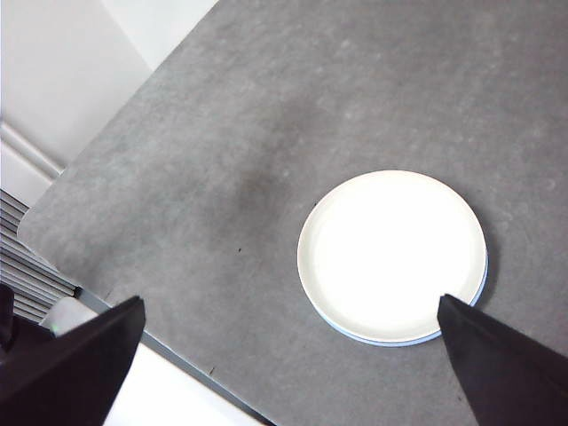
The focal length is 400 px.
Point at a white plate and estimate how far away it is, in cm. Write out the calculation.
Position in the image: (391, 241)
Edge pixels: (324, 317), (459, 195)
Size in pixels = √((459 − 324)² + (317 − 195)²) = 182 px
Actual size ≈ 20.5 cm
Depth = focal length × actual size / size in pixels = 400 × 20.5 / 182 = 45.1 cm
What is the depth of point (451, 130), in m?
0.531
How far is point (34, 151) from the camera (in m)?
1.302
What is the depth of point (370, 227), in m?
0.488
